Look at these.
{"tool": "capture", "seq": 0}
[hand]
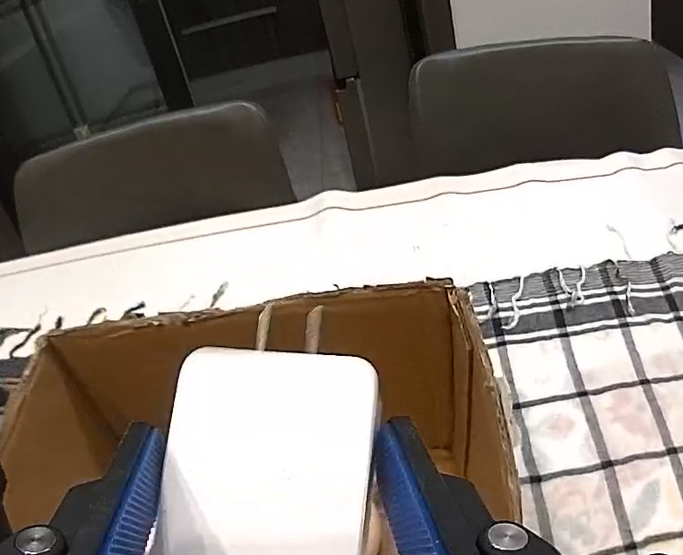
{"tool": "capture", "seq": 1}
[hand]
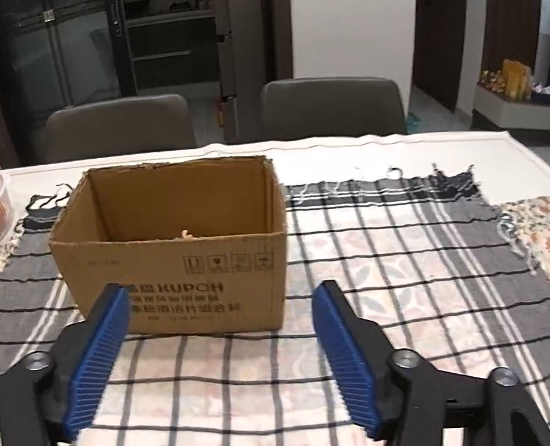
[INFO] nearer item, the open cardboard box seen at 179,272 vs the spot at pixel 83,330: spot at pixel 83,330
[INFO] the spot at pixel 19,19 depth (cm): 117.4
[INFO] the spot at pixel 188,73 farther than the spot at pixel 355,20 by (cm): 184.1
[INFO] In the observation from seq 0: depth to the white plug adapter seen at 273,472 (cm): 10.5
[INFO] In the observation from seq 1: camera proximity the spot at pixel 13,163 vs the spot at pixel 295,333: spot at pixel 295,333
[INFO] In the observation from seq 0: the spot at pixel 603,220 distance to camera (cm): 50.9
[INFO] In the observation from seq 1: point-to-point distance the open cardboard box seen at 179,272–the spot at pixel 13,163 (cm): 185.2
